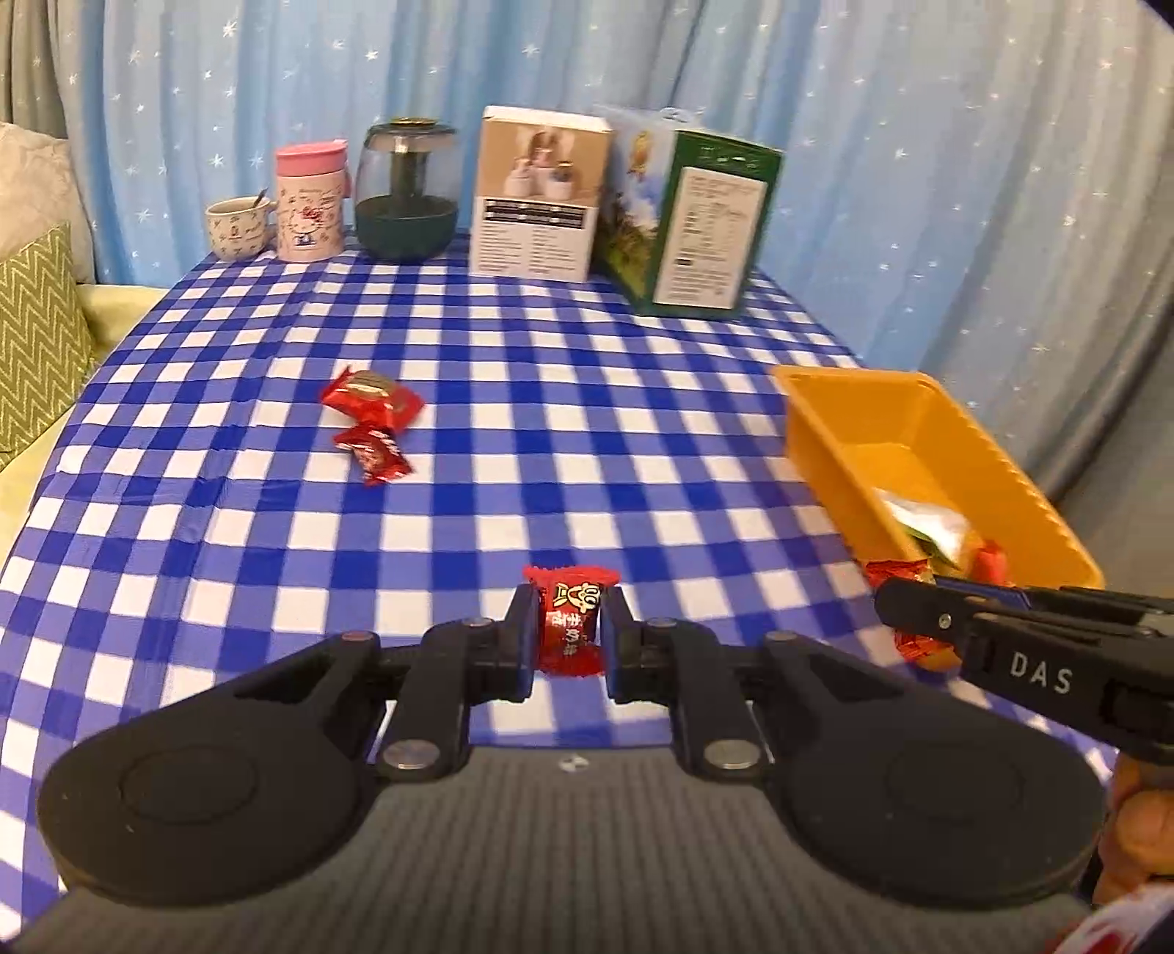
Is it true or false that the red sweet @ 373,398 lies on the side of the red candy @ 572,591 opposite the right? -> True.
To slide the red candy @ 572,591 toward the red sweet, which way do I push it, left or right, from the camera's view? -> Left.
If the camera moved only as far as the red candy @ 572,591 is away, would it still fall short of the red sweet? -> Yes.
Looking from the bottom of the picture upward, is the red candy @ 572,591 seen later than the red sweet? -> No.
